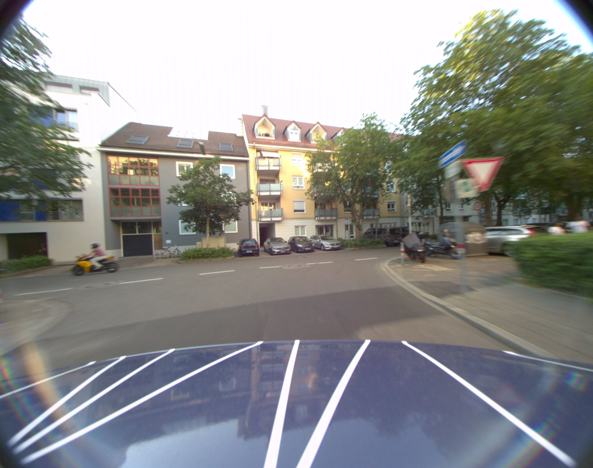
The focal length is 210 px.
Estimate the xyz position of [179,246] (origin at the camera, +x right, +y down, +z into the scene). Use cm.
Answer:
(-1175, 105, 2066)

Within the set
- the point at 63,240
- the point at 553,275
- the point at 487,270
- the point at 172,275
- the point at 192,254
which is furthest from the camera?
the point at 63,240

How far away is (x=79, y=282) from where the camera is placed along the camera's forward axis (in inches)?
378

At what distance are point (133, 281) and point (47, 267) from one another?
13003mm

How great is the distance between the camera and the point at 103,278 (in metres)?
10.2

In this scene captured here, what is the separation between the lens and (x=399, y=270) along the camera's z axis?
27.1ft

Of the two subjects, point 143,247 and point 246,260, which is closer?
point 246,260

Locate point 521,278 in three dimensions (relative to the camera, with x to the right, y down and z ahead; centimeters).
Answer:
(563, 106, 524)

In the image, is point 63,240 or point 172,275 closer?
point 172,275

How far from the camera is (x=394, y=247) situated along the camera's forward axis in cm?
2169

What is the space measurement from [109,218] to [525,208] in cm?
5328

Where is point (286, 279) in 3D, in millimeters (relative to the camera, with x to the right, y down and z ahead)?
(-409, 1624, 7830)

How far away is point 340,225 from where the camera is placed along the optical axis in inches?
1037

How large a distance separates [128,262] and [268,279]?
49.9ft

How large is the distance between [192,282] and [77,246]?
1815 cm

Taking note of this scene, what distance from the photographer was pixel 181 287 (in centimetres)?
759

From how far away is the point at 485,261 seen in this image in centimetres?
950

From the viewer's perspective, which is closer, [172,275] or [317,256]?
[172,275]

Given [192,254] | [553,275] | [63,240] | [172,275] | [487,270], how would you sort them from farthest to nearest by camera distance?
[63,240], [192,254], [172,275], [487,270], [553,275]

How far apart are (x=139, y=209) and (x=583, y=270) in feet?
85.0

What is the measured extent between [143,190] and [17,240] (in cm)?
1023

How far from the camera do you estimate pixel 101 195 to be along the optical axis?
1870cm

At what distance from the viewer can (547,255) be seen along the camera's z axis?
437 centimetres
